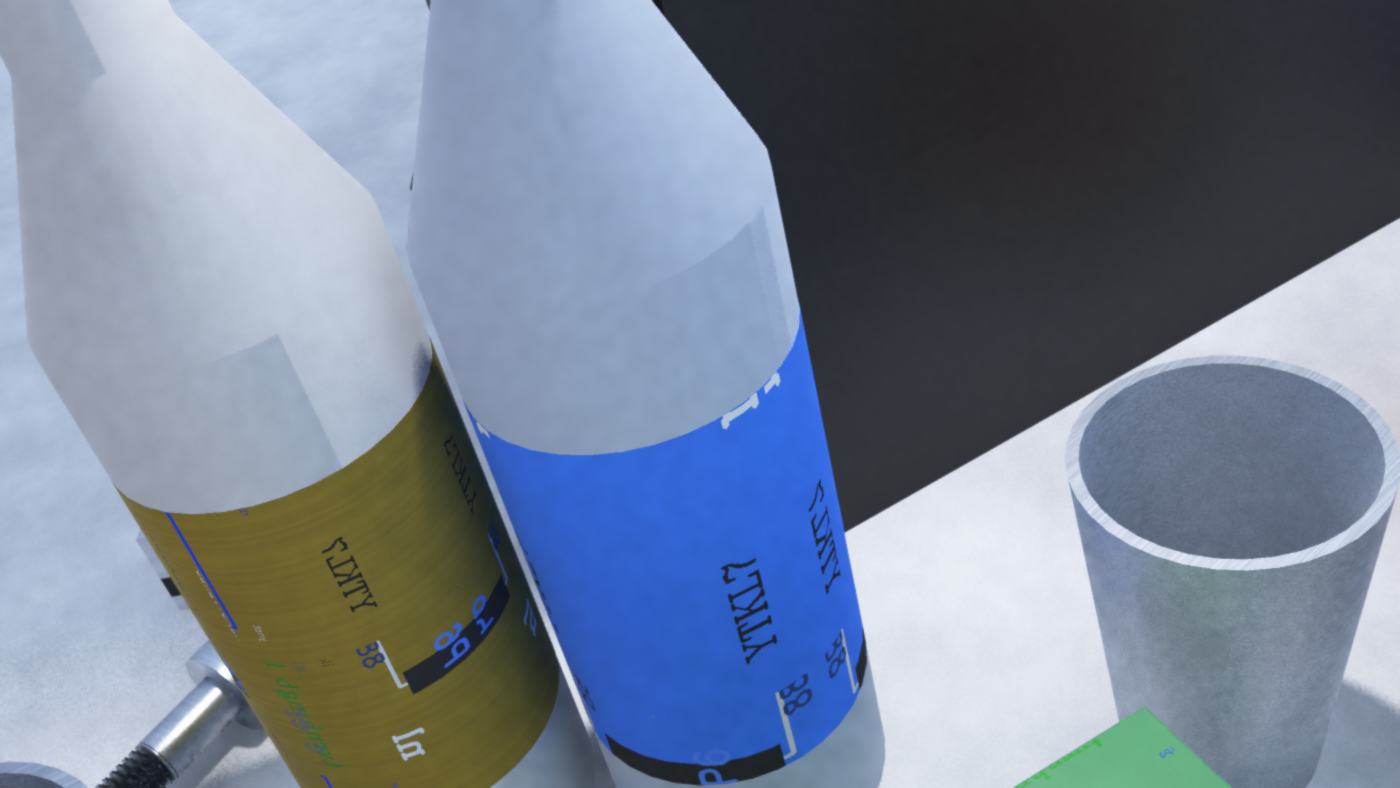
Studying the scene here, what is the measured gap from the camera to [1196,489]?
1.208ft

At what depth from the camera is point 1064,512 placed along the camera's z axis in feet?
1.51

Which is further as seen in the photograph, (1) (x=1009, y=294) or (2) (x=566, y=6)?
(1) (x=1009, y=294)

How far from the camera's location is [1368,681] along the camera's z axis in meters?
0.39

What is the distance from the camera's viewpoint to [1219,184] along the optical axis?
48.1 centimetres

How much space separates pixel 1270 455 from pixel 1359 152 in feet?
0.67

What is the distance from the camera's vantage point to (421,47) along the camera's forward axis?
0.84 meters

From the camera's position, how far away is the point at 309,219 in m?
0.29

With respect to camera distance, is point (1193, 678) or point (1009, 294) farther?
point (1009, 294)

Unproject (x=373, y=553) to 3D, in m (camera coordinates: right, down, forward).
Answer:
(-0.071, 0.035, 0.319)

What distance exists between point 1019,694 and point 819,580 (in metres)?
0.10

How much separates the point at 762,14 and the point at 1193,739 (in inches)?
8.02

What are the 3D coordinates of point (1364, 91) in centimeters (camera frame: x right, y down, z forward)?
(22.4, -10.2, 49.4)

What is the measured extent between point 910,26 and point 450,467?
169 mm

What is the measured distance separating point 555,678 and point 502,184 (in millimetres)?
171

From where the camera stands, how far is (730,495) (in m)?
0.30

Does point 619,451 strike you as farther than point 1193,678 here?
No

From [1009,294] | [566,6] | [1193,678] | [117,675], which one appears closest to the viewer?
[566,6]

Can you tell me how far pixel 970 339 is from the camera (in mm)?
458

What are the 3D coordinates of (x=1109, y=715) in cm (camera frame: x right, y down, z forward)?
(11.1, 8.7, 39.9)

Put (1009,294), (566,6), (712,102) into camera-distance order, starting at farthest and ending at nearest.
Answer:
(1009,294), (712,102), (566,6)

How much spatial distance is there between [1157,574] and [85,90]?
232 mm

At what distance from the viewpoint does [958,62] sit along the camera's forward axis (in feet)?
1.32
